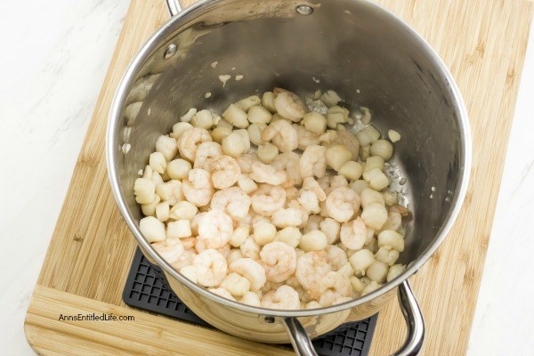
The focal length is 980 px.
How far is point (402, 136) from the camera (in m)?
0.729
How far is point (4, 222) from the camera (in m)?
0.782
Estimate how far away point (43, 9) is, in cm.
83.5
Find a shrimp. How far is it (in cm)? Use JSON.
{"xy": [312, 271], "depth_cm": 66.9}
